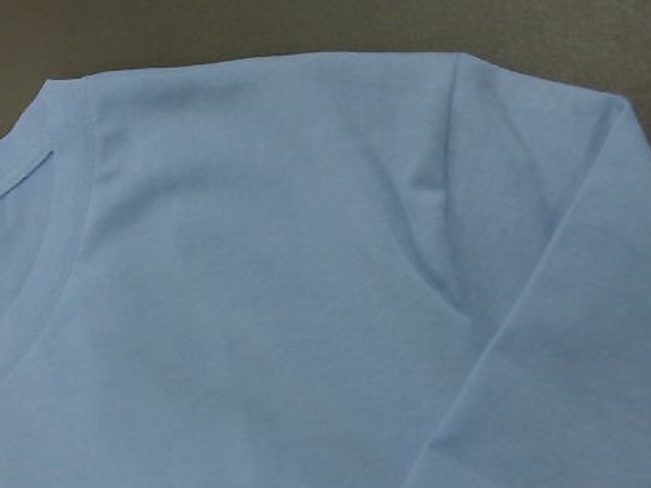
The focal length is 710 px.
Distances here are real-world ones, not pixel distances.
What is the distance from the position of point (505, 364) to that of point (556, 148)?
0.066 m

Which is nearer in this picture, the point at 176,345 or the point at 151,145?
the point at 176,345

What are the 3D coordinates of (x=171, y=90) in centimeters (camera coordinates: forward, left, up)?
(26.6, 5.8, 5.8)

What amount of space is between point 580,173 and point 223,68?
0.130 m

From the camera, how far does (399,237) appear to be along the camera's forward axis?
8.87 inches

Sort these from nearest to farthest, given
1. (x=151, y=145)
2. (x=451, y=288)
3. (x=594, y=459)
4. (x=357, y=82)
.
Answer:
(x=594, y=459)
(x=451, y=288)
(x=357, y=82)
(x=151, y=145)

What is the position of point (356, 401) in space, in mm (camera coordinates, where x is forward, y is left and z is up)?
(219, -9, -48)

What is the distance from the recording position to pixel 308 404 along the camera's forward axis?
0.224 meters

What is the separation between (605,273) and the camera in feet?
0.667

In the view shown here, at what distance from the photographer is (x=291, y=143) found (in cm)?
24.5

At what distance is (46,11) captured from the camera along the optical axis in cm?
29.7

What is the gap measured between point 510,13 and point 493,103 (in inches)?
1.22

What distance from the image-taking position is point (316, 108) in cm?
24.5

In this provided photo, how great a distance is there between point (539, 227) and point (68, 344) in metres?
0.170

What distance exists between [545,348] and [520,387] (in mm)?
13

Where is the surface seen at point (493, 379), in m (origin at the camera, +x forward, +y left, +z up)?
(0.207, -0.048, -0.039)

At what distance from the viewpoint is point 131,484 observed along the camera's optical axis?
0.239m

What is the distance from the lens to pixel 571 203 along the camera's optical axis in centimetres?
21.0

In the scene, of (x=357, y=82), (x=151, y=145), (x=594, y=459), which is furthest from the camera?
(x=151, y=145)

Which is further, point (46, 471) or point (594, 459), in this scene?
point (46, 471)

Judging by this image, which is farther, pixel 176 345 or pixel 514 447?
pixel 176 345

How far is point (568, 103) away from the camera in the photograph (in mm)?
216

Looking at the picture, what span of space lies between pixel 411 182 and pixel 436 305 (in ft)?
0.132
